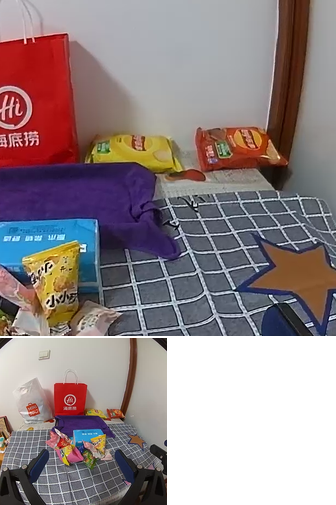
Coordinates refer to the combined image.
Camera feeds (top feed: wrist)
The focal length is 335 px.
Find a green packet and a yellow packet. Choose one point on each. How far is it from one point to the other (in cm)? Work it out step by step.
Green packet: pixel (0, 335), depth: about 30.4 cm
Yellow packet: pixel (57, 284), depth: about 32.8 cm
Gap across the image: about 7.7 cm
Depth gap = 32.8 - 30.4 = 2.4 cm
Straight-line distance = sqrt(gap across the image^2 + depth gap^2) = sqrt(7.7^2 + 2.4^2) = 8.1 cm
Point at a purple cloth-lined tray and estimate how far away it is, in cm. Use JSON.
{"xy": [60, 191], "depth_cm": 60.3}
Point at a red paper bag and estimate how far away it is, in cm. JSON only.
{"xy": [14, 105], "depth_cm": 57.0}
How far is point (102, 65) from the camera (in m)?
0.643
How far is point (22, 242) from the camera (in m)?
0.392
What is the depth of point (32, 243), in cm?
39.1
